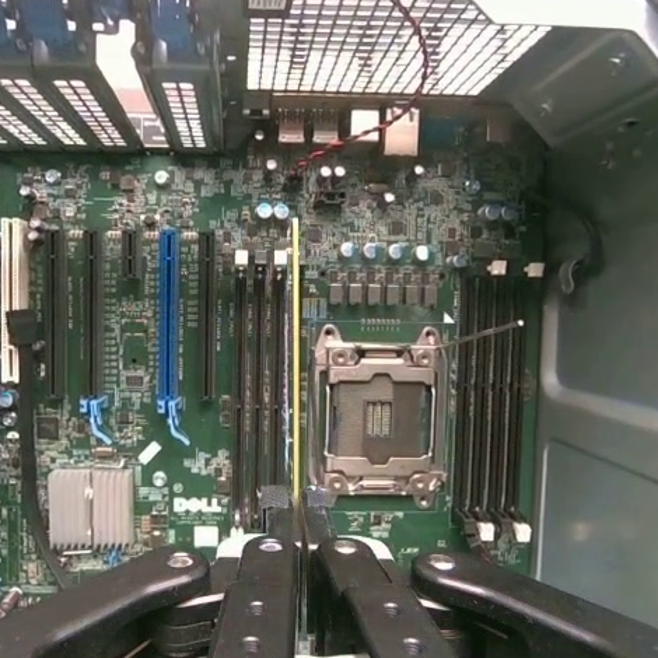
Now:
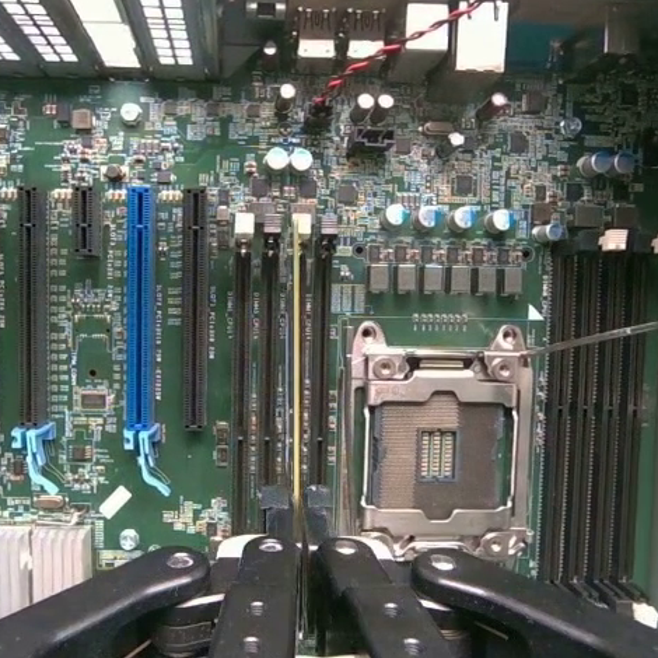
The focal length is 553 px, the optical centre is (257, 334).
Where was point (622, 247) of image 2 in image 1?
[503, 272]
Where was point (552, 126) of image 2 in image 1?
[460, 186]
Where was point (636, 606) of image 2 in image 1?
[516, 525]
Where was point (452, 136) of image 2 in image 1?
[386, 195]
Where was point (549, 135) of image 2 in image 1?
[458, 192]
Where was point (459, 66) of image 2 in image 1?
[386, 152]
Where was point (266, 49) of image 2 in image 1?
[257, 136]
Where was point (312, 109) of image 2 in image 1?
[289, 178]
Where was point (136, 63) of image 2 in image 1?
[166, 144]
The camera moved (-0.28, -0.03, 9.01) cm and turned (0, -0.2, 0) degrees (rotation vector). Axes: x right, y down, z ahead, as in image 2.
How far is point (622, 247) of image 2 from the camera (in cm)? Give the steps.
Same point in image 1: (503, 272)
Lens distortion: small
Corrected for the turn = (503, 272) rotated by (0, 0.2, 0) degrees = (505, 272)
Parallax in x = 505 − 622 = -117 px
Pixels from centre = 505 − 257 = 248 px
Depth = (focal length × move right − pixels from centre × move ahead) ÷ parallax = (553 × (-0.28) − 248 × 9.01) ÷ (-117) = (-154.84 − 2234.48) ÷ (-117) = -2389.32 ÷ (-117) = 20.4 cm
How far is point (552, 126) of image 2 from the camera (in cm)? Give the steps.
Same point in image 1: (460, 186)
Lens distortion: small
Corrected for the turn = (460, 186) rotated by (0, 0.2, 0) degrees = (462, 186)
Parallax in x = 462 − 552 = -90 px
Pixels from centre = 462 − 257 = 205 px
Depth = (focal length × move right − pixels from centre × move ahead) ÷ parallax = (553 × (-0.28) − 205 × 9.01) ÷ (-90) = (-154.84 − 1847.05) ÷ (-90) = -2001.89 ÷ (-90) = 22.2 cm
